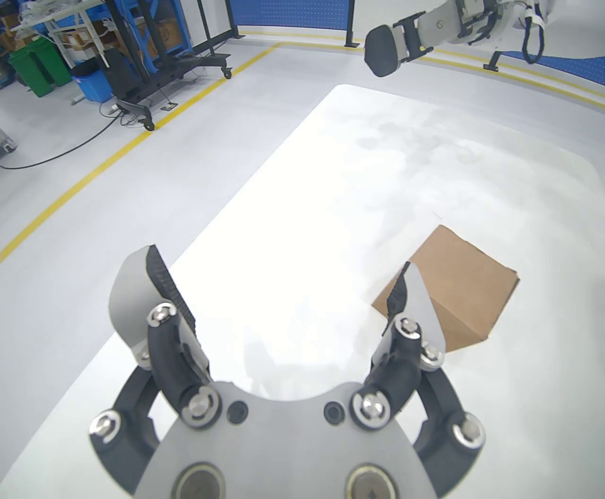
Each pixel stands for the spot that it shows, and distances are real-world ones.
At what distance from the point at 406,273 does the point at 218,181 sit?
1.360 metres

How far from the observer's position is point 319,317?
257 millimetres

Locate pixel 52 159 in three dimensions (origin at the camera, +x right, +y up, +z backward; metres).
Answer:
(-1.831, 0.730, -1.606)

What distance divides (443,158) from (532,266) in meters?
0.229

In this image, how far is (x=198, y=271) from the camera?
11.43 inches

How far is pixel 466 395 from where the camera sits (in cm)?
21.1

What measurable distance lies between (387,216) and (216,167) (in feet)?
4.245

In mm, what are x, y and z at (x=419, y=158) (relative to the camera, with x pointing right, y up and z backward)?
(237, 172, -401)

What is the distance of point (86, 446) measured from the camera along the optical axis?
0.629 feet

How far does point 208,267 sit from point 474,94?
252.8cm

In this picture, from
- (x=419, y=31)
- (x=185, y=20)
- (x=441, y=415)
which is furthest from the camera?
(x=185, y=20)

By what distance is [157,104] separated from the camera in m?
1.898

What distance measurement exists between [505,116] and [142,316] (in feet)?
8.020

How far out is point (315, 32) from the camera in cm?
246.8

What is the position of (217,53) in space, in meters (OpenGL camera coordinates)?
(-0.785, 2.188, -2.362)

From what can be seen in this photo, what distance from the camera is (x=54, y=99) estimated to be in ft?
7.643

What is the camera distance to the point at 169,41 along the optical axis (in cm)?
208.9

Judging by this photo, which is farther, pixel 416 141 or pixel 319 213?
pixel 416 141

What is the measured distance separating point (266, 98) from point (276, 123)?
0.415 metres

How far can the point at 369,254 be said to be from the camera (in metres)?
0.299

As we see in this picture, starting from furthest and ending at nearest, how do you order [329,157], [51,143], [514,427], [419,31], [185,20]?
[185,20] → [51,143] → [329,157] → [419,31] → [514,427]

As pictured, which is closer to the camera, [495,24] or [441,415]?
[441,415]

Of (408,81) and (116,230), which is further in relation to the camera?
(408,81)
